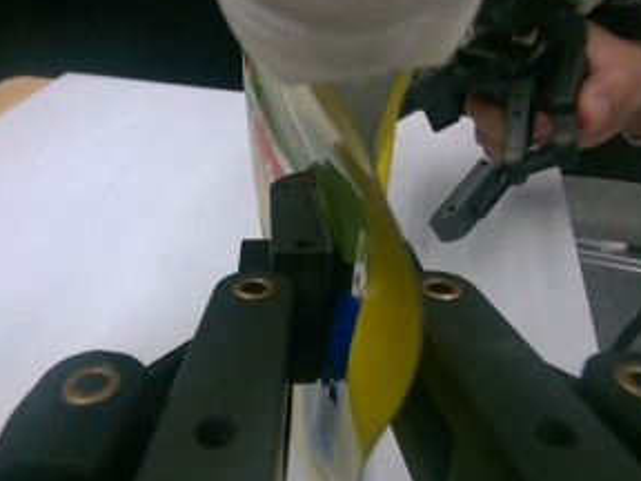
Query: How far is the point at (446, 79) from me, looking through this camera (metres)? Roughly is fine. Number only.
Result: 0.27
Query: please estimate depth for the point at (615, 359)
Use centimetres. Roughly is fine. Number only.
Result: 7
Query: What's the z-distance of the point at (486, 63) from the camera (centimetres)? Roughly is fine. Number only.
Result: 25
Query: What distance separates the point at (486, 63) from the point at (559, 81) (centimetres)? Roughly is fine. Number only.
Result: 4
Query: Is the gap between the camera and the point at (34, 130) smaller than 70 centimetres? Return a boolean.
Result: True
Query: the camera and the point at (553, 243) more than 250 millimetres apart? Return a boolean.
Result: True
